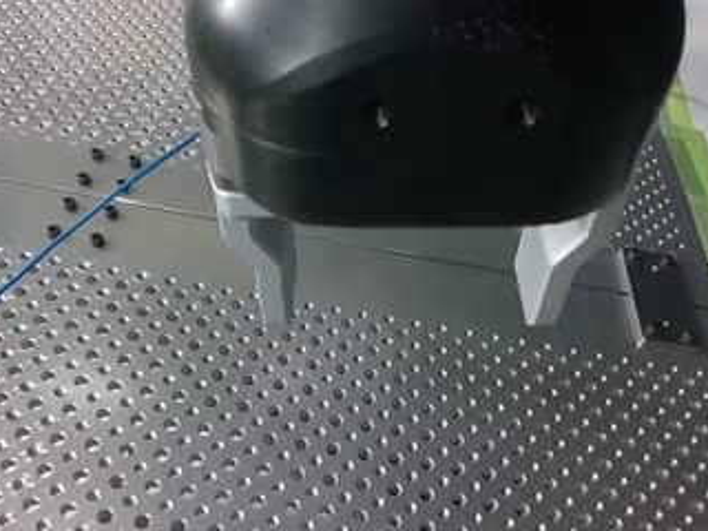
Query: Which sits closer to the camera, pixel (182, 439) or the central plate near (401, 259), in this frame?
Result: pixel (182, 439)
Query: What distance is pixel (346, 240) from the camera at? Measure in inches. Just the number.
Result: 21.1
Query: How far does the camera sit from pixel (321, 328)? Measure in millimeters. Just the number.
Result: 475
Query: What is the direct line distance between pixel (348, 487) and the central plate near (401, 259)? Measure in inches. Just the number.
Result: 7.7
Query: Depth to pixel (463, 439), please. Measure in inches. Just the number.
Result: 17.2
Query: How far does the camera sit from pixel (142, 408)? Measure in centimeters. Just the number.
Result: 41.1
